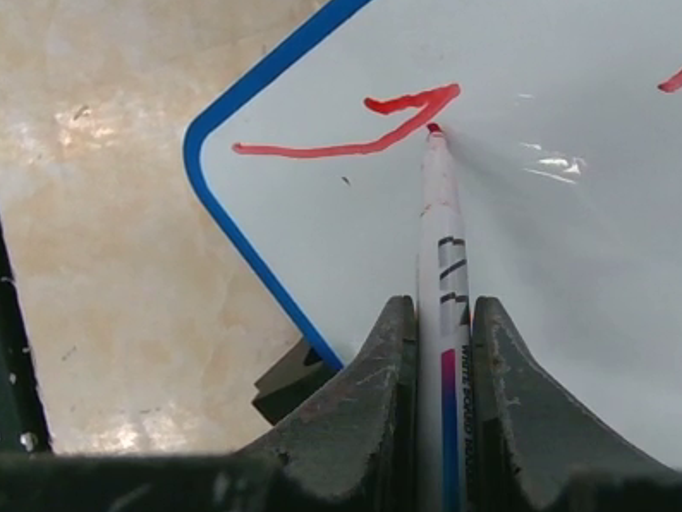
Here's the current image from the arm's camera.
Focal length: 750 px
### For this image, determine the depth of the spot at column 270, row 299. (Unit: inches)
10.8 in

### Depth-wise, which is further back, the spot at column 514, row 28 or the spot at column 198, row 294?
The spot at column 198, row 294

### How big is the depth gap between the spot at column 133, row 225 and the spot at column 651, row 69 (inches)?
4.9 in

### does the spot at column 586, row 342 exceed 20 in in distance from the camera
Nope

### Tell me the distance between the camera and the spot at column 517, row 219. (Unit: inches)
7.2 in

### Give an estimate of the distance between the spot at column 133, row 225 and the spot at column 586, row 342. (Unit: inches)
6.3 in

